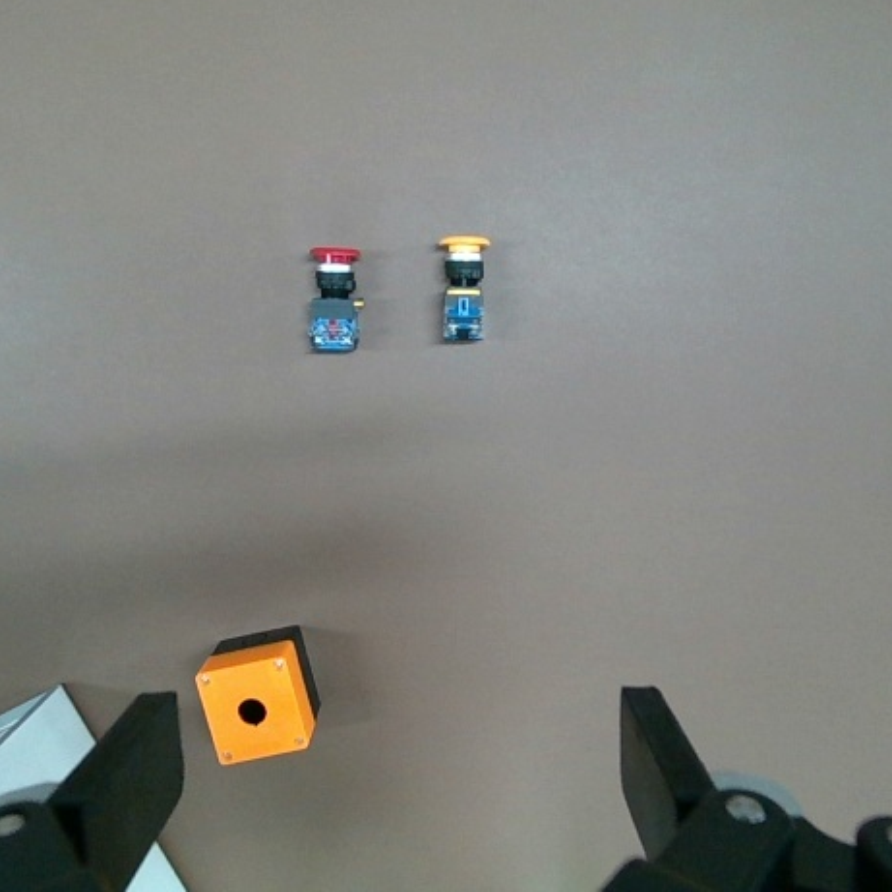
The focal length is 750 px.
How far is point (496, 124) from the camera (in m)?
0.574
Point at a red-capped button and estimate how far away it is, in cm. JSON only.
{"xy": [326, 254], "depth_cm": 56.3}
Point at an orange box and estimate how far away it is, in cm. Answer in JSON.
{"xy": [258, 687], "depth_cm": 57.7}
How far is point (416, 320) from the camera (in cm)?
59.6
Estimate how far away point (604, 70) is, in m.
0.569
